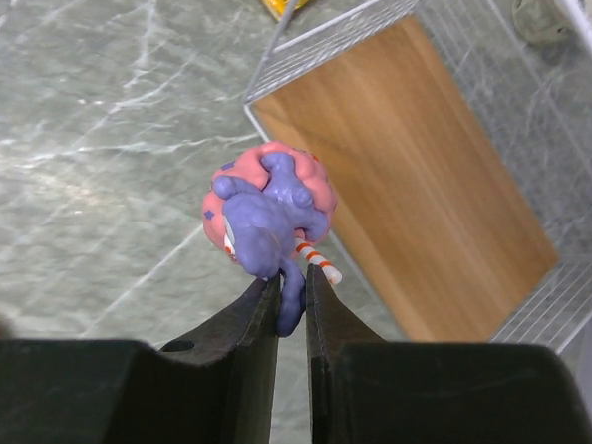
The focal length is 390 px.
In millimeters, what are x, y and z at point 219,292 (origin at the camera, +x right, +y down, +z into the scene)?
(-58, 54, 302)

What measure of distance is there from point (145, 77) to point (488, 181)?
1.055 feet

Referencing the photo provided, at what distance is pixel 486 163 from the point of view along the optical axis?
1.242 feet

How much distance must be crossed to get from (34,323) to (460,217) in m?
0.35

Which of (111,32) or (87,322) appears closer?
(87,322)

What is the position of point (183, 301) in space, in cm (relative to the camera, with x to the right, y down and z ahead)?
(-8.4, 6.0, 29.4)

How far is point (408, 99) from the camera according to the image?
35.8 cm

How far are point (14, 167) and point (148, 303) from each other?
13.1 cm

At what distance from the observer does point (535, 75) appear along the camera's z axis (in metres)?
0.43

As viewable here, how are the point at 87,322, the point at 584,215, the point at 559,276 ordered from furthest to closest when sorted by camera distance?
the point at 584,215 > the point at 559,276 > the point at 87,322

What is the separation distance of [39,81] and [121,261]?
0.462ft

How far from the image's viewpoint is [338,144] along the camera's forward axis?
1.088 ft

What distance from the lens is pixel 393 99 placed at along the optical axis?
1.159 feet

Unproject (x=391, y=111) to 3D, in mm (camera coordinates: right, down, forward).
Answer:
(86, -100, 351)

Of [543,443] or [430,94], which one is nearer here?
[543,443]

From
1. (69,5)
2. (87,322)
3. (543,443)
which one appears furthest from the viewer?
(69,5)

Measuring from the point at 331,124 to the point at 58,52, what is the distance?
21.1 centimetres

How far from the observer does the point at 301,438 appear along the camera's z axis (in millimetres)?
308

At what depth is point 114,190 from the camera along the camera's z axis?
28.9cm

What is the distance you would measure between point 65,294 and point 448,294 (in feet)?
1.01

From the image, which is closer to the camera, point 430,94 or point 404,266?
point 404,266

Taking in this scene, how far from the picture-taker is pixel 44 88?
11.13 inches

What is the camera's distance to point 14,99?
27.7 centimetres
